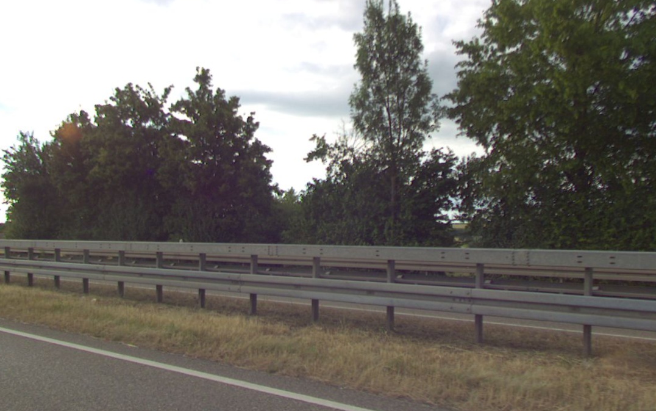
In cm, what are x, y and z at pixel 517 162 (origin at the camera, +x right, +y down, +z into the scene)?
(651, -145, 2191)

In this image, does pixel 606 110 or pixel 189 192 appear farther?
pixel 189 192

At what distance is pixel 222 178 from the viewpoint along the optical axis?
27174 millimetres

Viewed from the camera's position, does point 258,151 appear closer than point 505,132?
No

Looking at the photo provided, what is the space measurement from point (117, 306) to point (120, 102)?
82.8 ft

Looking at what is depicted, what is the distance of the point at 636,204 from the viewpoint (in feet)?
59.2

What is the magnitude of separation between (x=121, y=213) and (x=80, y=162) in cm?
528

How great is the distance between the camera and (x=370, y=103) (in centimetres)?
2310

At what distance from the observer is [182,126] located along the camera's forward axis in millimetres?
29775

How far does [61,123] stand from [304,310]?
3198cm

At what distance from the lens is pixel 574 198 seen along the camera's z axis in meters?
19.2

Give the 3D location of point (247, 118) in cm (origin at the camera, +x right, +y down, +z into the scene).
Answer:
(-371, -384, 2758)

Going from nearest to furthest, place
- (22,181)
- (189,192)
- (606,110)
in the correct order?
(606,110), (189,192), (22,181)

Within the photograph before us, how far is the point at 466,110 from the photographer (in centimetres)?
2073

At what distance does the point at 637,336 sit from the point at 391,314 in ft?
11.1

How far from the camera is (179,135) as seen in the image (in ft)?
110

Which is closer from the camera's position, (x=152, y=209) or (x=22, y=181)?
(x=152, y=209)

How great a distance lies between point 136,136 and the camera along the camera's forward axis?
3066 centimetres

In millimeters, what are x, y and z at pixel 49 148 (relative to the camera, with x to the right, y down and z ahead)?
(-16839, -3381, 35348)

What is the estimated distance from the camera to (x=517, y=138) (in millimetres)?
23551

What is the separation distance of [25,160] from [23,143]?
185 centimetres

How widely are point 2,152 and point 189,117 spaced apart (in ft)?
59.3

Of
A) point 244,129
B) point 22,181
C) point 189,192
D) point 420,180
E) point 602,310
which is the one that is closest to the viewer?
point 602,310
